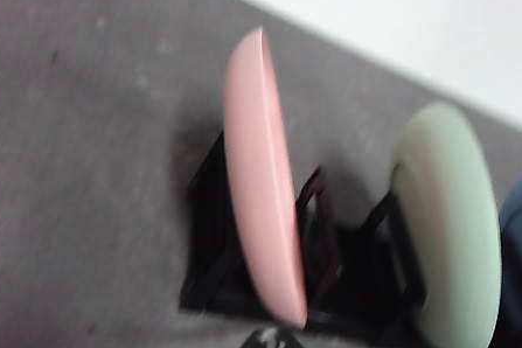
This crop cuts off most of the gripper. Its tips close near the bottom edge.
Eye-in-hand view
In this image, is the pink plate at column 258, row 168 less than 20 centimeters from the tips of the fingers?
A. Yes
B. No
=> A
